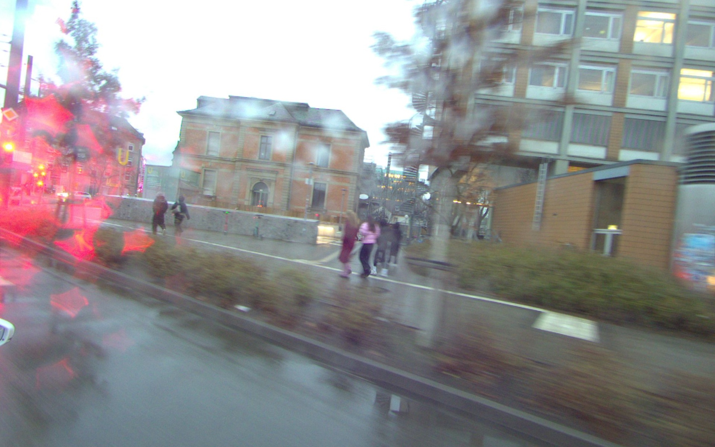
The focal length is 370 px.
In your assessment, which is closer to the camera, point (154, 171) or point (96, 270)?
point (96, 270)

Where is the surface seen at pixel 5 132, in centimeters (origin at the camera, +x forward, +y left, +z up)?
(1542, 1485, 410)

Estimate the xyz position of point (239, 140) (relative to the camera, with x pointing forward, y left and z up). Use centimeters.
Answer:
(3910, 1277, 949)

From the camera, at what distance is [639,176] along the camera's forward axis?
1418 cm

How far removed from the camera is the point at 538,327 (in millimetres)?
6649

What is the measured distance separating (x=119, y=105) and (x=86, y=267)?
214 inches

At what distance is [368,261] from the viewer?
10.1 m

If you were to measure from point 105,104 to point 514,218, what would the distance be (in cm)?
2239

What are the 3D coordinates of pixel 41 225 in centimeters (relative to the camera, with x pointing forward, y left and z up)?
(1224, 1057, 25)

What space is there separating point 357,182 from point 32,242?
31246mm

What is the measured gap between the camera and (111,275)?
282 inches

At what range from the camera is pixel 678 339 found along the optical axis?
7007mm

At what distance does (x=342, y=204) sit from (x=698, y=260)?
87.1 feet

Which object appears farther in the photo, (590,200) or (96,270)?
(590,200)

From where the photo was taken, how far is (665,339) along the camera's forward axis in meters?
6.97

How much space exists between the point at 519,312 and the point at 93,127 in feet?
41.8

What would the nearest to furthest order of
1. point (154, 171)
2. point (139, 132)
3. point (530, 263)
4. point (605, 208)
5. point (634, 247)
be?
1. point (530, 263)
2. point (139, 132)
3. point (634, 247)
4. point (605, 208)
5. point (154, 171)

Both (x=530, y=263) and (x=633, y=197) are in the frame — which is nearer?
(x=530, y=263)

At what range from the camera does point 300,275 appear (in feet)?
22.4

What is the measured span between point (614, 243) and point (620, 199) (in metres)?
1.93

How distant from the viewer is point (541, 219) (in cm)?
2058

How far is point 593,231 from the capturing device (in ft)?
54.9

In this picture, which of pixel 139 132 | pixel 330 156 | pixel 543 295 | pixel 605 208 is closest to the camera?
pixel 543 295
